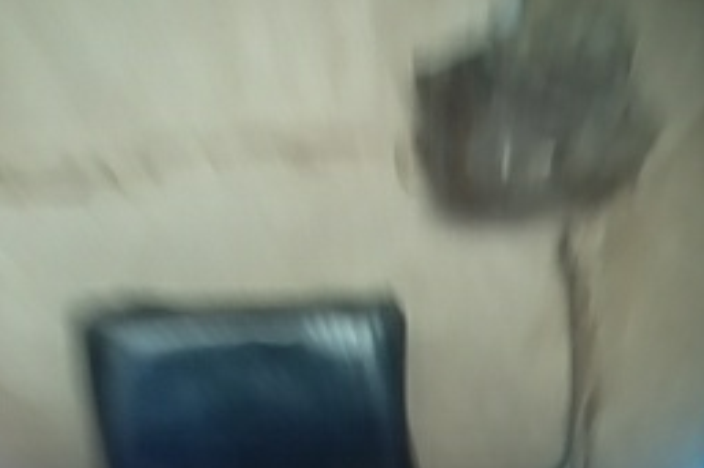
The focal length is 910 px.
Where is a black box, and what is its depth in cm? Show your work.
Location: (253, 452)
Opposite edges: (104, 464), (410, 433)
Span in the image = sqrt((410 - 104)^2 + (464 - 433)^2) = 308 px
True span: about 4.8 cm
Depth = focal length * true span / span in the image = 910 * 4.8 / 308 = 14.2 cm
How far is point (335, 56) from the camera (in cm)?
15.3
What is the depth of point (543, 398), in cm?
14.7
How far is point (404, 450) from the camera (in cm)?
14.3
